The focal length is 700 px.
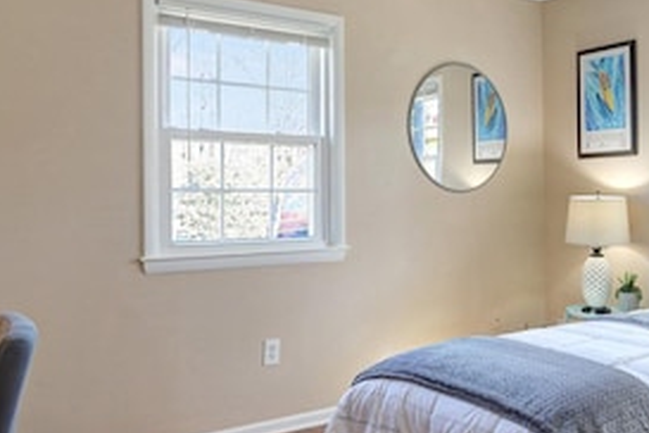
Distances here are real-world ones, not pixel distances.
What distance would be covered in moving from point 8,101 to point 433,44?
2.28 meters

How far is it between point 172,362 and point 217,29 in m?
1.61

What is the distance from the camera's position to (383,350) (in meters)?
3.99

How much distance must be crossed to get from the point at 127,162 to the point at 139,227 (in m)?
0.29

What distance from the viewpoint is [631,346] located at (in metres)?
2.61

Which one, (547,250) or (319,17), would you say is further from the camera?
(547,250)

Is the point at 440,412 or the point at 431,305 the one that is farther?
the point at 431,305

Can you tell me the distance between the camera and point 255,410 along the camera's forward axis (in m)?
3.61

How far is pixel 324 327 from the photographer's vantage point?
12.4ft

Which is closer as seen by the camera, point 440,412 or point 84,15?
point 440,412

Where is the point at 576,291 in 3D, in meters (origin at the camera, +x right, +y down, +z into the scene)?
(1.65, 0.49, 4.38)

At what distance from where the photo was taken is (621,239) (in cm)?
382

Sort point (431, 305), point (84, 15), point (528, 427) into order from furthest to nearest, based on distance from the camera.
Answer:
point (431, 305) > point (84, 15) > point (528, 427)

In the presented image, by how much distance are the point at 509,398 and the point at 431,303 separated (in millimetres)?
2013

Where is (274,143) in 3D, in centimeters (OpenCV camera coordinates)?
(-24, -38, 367)

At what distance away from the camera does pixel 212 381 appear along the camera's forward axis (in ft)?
11.5

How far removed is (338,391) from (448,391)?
1.55 meters

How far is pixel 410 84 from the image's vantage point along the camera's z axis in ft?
13.2

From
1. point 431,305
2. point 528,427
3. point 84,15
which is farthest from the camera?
point 431,305

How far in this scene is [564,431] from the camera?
6.32ft

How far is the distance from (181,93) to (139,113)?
0.24 m

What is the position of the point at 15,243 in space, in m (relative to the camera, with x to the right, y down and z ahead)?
(-1.24, 0.11, 3.06)

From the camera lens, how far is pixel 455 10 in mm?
4191
